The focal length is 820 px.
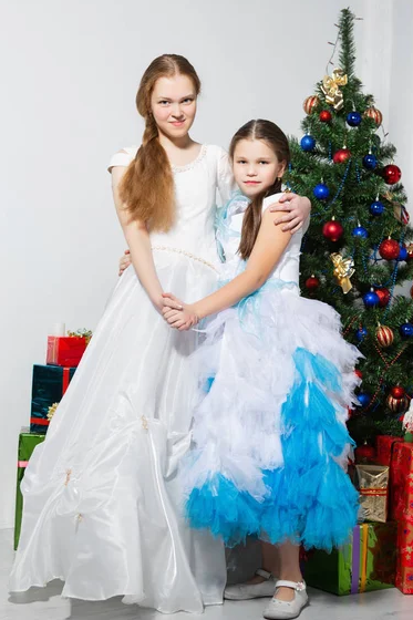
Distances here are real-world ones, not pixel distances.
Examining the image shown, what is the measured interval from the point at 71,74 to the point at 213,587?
5.89 ft

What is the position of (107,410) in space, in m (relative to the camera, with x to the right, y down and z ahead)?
(-0.24, 0.24, 2.01)

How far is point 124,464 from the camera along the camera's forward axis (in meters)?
1.91

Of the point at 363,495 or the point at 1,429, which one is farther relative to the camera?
the point at 1,429

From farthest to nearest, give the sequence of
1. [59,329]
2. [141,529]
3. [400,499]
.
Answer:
[59,329] > [400,499] > [141,529]

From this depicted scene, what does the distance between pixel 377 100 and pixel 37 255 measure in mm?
1564

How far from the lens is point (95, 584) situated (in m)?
1.80

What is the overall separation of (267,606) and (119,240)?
1.47 meters

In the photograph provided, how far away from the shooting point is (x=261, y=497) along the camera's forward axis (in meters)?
1.90

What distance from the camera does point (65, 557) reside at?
1910 mm

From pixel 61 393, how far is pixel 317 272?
0.88 meters

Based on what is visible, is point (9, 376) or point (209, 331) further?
point (9, 376)

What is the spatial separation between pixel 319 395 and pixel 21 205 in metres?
1.37

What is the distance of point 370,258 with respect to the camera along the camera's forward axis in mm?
2569

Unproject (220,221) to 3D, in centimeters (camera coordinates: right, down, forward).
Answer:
(4, -24, 226)

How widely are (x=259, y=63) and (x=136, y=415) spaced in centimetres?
186

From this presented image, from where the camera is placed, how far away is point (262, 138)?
6.96 ft

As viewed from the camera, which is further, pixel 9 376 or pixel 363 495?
pixel 9 376

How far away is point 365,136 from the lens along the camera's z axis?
2.57 metres

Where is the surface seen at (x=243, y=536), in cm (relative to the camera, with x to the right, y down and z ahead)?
(8, 52, 191)

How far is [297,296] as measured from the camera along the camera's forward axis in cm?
213

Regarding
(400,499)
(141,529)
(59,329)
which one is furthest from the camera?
(59,329)

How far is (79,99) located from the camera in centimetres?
291
